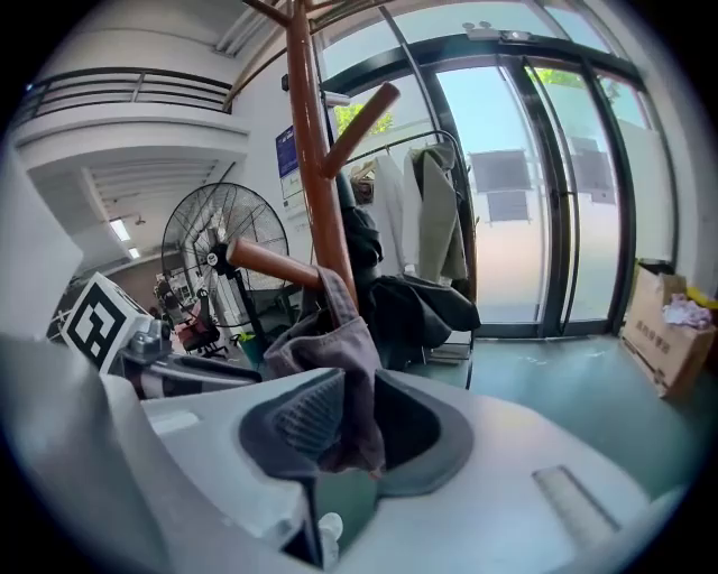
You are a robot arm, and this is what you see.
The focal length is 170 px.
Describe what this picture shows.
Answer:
A fisheye view from a gripper shows a cloth item hanging on a wooden coat stand, with a large fan, a clothes rack, glass doors and a cardboard box in the room behind.
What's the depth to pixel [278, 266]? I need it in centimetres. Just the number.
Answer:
12
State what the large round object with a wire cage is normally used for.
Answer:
It is a fan, used to move air and cool a space.
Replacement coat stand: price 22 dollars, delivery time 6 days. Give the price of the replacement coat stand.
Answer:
22 dollars
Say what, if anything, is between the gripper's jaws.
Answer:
A dark purplish-grey cloth item, looped over a wooden peg, is between the jaws.
